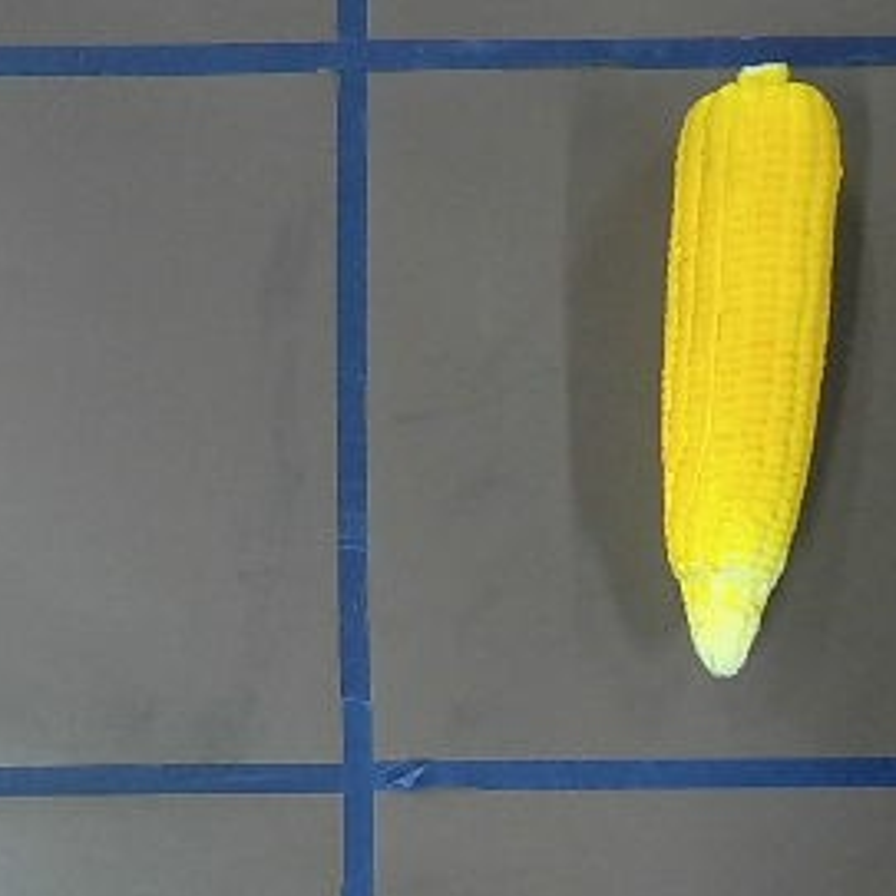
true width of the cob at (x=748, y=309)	47 millimeters.
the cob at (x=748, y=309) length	188 millimeters.
